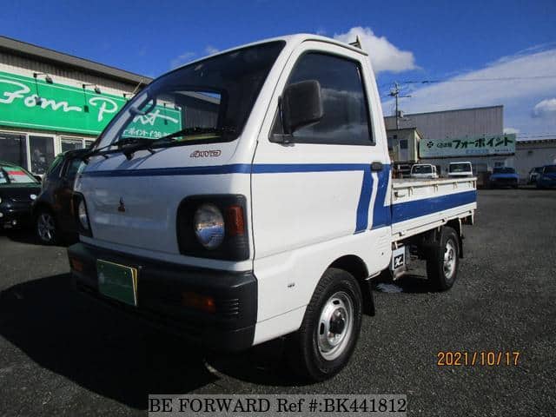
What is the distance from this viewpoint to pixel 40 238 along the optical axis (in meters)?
7.29

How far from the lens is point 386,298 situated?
408 centimetres

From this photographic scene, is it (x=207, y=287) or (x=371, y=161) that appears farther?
(x=371, y=161)

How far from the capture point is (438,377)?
252 cm

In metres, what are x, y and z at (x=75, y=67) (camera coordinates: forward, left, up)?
(11.66, 6.33, 4.41)

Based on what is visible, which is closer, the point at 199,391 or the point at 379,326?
the point at 199,391

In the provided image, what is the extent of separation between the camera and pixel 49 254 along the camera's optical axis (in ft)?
20.5

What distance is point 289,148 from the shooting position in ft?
6.86

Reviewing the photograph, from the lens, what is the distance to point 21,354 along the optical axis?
9.41 feet

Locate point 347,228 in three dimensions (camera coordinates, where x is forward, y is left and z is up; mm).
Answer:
(2484, -465, -130)

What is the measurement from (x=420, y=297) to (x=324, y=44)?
2.88 meters

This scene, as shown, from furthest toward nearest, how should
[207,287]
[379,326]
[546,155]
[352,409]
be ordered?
[546,155]
[379,326]
[352,409]
[207,287]

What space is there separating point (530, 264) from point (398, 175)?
2286 millimetres

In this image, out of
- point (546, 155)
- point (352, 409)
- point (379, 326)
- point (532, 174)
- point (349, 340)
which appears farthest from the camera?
point (546, 155)

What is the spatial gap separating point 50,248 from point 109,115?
7.33 metres

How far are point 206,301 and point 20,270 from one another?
4.78 m

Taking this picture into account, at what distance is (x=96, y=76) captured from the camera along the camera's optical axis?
12516 mm

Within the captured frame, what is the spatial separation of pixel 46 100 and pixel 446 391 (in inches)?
485

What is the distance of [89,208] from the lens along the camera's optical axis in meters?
2.61

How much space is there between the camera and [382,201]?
9.34 feet

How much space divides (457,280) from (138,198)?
162 inches

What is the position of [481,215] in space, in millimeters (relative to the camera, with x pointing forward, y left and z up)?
(11391, -6217, -225)

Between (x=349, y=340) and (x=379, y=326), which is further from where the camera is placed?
(x=379, y=326)
